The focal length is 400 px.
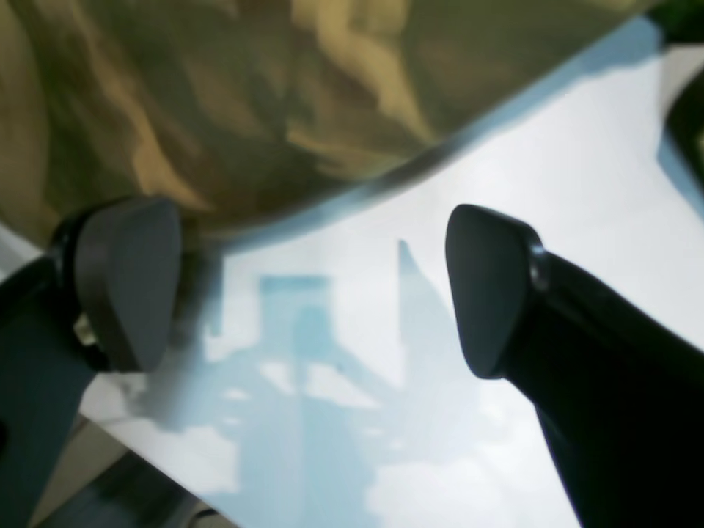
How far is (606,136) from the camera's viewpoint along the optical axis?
16.6 centimetres

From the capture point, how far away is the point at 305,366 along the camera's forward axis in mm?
188

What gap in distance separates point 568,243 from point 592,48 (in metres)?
0.075

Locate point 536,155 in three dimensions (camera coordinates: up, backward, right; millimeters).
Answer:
(43, -169, 73)

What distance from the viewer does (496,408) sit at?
18.2 cm

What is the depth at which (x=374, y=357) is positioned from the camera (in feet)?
0.606

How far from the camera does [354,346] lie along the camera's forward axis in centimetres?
18.5

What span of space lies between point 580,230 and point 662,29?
0.079 meters

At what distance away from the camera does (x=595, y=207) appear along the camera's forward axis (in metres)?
0.169

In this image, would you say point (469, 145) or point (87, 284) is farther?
point (469, 145)

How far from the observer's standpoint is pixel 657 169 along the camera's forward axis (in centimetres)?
16.6

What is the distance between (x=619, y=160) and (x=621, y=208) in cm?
1.8

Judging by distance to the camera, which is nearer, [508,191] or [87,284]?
[87,284]

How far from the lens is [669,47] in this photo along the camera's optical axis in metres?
0.162

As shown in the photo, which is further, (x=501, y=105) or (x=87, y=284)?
(x=501, y=105)

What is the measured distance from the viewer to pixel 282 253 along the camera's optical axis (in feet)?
0.602

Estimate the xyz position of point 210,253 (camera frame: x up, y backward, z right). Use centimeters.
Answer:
(0.5, -18.7, -6.8)

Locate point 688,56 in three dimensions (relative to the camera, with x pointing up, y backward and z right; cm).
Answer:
(7.7, -16.1, 12.4)

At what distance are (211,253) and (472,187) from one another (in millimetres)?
121

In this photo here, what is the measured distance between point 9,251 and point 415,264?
21.2 centimetres

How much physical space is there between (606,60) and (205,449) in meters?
0.246
